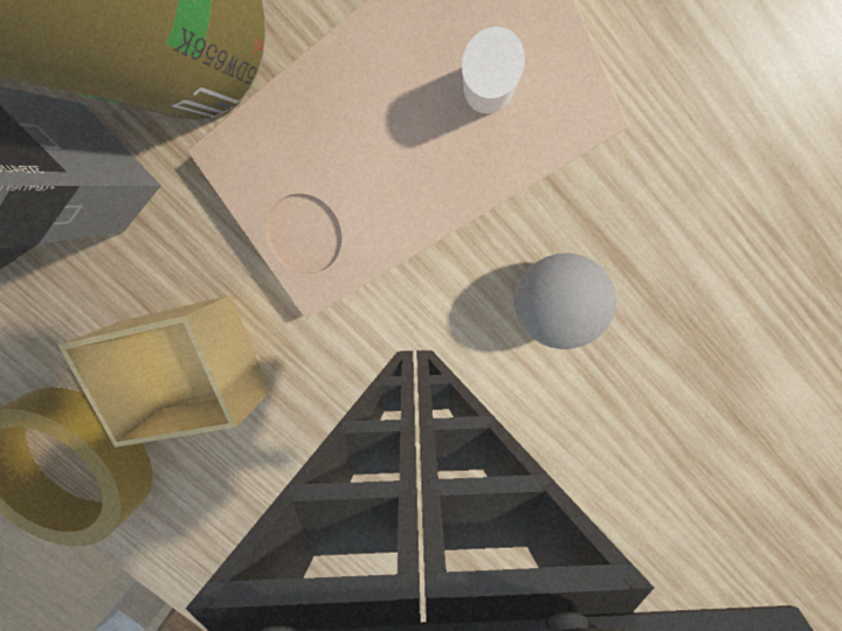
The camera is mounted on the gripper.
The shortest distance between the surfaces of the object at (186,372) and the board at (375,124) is 3.7 centimetres.
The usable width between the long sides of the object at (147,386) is 5.2 centimetres.
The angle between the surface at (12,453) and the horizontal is 90°.
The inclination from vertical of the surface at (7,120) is 0°.
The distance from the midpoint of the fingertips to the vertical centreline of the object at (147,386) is 14.1 centimetres.
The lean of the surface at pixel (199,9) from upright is 0°.
